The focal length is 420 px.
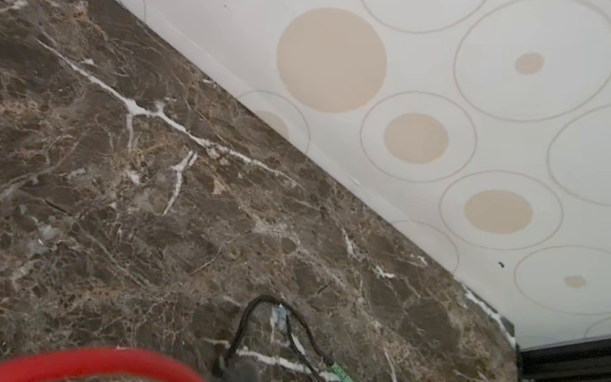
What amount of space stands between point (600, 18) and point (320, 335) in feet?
1.009

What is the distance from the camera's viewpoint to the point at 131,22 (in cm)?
39.2

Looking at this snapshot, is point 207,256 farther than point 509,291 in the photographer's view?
No

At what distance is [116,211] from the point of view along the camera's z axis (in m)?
0.311

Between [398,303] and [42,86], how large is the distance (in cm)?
39.5

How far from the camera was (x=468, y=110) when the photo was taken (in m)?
0.402

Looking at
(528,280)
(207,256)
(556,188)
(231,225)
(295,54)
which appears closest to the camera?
(207,256)

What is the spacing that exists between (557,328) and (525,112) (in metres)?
0.287

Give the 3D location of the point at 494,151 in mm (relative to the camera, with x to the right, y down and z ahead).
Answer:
(167, -37, 424)

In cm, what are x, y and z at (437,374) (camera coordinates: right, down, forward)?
(12.1, 16.6, 45.9)

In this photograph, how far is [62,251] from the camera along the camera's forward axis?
0.902 feet

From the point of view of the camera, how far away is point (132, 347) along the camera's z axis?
0.940 ft

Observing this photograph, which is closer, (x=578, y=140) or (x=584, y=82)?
(x=584, y=82)

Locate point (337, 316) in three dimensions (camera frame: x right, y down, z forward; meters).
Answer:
(0.024, 0.107, 0.409)

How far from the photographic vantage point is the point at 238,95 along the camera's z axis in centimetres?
44.2

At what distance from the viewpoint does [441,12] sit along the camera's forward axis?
13.71 inches

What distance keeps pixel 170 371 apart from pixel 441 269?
0.480m

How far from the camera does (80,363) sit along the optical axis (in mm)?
94

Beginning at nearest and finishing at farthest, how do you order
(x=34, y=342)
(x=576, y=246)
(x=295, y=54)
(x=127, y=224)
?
(x=34, y=342) < (x=127, y=224) < (x=295, y=54) < (x=576, y=246)

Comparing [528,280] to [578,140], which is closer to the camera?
[578,140]

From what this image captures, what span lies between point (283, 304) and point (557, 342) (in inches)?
14.90

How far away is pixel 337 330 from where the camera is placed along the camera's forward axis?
403mm

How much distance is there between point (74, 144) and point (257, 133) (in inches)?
7.45
